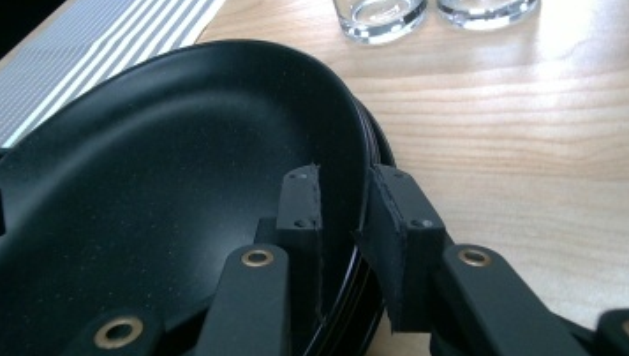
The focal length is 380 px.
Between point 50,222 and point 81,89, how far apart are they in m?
0.183

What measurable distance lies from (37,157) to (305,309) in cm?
20.7

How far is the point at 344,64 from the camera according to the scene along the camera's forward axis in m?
0.237

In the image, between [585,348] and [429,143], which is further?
[429,143]

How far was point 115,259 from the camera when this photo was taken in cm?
18.1

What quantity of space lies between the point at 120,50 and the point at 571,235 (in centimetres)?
38.8

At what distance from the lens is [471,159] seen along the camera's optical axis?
0.548 feet

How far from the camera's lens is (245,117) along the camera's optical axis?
0.647ft

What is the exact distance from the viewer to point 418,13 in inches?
9.04

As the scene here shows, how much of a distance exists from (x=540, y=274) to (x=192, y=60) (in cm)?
19.5

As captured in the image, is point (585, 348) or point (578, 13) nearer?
point (585, 348)

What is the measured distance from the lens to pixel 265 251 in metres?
0.072

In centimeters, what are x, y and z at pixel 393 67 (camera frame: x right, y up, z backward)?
(4.6, 6.4, -22.1)

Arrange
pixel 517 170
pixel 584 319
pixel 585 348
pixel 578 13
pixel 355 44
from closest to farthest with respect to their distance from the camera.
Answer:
pixel 585 348 < pixel 584 319 < pixel 517 170 < pixel 578 13 < pixel 355 44

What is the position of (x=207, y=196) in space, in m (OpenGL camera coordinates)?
(-0.052, -0.009, -0.185)

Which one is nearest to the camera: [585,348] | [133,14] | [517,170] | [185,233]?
[585,348]

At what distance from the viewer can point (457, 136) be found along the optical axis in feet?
0.580

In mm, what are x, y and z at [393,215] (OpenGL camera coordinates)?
(17, -8, -80)

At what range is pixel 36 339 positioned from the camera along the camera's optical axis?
16.2 cm

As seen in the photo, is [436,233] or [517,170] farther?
[517,170]

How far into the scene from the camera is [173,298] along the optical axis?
0.160 m

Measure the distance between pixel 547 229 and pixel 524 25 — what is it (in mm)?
126
